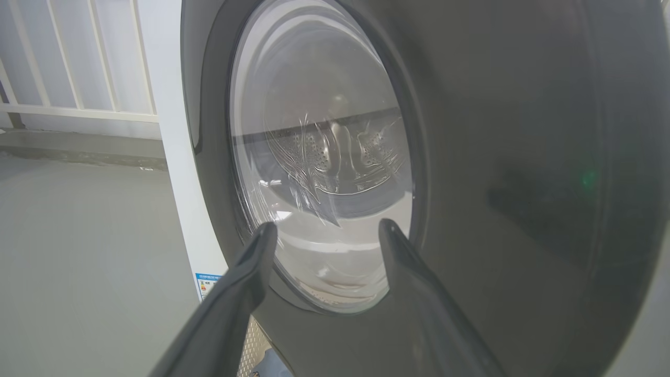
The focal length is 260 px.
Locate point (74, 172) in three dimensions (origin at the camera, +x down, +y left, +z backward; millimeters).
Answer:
(-47, 1169, -1135)

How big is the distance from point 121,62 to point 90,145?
1.479ft

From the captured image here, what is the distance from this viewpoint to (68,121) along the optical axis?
1205mm

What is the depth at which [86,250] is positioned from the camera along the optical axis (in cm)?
74.0

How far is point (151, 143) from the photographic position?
1.22m

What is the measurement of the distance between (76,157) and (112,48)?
54.8cm

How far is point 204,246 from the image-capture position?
1.673 ft

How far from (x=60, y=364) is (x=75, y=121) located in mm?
1217

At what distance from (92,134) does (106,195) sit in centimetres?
47.4

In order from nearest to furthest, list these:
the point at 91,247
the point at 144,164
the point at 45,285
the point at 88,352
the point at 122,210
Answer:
the point at 88,352 < the point at 45,285 < the point at 91,247 < the point at 122,210 < the point at 144,164

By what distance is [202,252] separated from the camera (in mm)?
517

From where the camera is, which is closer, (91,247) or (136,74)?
(91,247)

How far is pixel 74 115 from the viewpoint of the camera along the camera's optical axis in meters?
1.19

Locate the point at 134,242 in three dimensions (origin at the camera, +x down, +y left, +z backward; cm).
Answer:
(18.4, 60.9, -78.5)

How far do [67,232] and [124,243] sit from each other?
0.691 feet

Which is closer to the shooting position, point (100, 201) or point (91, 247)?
point (91, 247)

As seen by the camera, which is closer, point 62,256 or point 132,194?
point 62,256

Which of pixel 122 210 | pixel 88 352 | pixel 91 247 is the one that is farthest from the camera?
pixel 122 210

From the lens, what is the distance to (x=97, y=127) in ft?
4.01

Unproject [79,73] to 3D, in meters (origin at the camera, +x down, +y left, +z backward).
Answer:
(-0.469, 1.094, -1.074)

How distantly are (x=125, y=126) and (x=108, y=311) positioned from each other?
0.96 metres

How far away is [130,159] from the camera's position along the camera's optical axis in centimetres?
116.5

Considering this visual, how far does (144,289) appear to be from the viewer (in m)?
0.65
